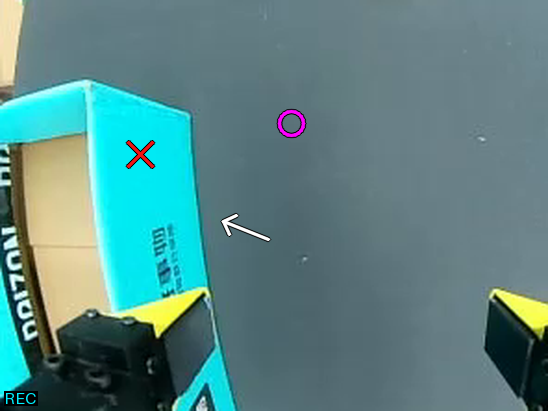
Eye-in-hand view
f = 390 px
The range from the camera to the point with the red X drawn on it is 0.238 metres.
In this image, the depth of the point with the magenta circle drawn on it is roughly 0.310 metres.
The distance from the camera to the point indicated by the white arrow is 0.331 metres.
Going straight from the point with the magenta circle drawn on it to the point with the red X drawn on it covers 0.128 metres.
